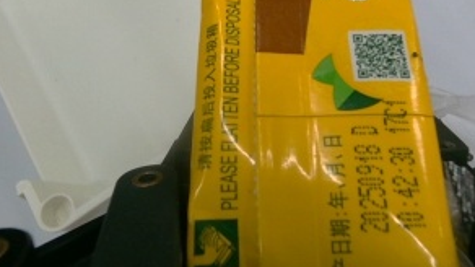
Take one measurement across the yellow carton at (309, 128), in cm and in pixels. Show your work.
Physical span: about 4.9 cm
Edge pixels: (193, 136), (433, 121)
Span in pixels = sqrt((433 - 193)^2 + (136 - 121)^2) = 240 px
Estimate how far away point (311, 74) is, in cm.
7.4
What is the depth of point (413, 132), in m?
0.07
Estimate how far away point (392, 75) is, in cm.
7.3
